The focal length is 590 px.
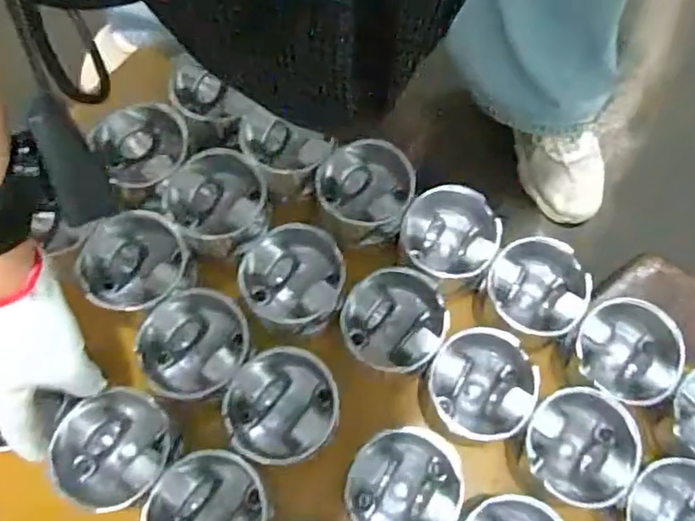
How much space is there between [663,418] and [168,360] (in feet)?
1.390

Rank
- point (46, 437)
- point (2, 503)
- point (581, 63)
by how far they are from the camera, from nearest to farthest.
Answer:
1. point (46, 437)
2. point (2, 503)
3. point (581, 63)

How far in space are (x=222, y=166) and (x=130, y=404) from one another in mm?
223

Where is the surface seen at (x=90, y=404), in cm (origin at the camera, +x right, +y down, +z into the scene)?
(-19.8, 11.1, 46.9)

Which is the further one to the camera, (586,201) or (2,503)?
(586,201)

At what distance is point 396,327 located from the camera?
516 millimetres

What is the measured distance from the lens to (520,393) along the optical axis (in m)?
0.458

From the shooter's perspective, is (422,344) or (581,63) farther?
(581,63)

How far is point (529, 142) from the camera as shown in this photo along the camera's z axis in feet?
2.348

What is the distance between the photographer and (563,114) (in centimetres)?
66.1

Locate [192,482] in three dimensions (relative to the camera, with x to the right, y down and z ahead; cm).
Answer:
(-11.6, 16.7, 45.0)

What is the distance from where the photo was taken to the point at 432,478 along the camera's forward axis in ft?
1.506

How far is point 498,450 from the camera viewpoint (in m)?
0.525

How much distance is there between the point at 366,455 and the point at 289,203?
25.5cm

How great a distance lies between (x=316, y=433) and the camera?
453 millimetres

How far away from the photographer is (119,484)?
46.3 centimetres

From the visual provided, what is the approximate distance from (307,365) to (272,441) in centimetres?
6.7

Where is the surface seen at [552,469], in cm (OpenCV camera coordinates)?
(16.7, 17.0, 46.8)

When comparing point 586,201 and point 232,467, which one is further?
point 586,201

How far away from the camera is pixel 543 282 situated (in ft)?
1.729

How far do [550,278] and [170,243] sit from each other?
0.350 metres

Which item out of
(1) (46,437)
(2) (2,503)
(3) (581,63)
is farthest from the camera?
(3) (581,63)

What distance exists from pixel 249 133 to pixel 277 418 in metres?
0.260
